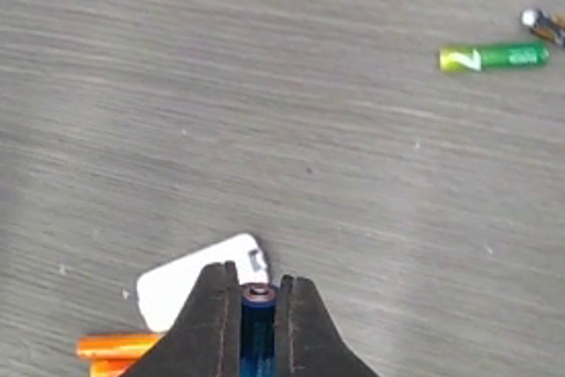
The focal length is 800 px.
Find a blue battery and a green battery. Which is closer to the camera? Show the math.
Blue battery: pixel (256, 306), depth ~ 12.5 cm
Green battery: pixel (525, 52), depth ~ 32.3 cm
Comparison: 12.5 < 32.3
Closer: blue battery
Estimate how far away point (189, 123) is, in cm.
36.7
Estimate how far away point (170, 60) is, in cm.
37.6
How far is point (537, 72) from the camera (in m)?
0.33
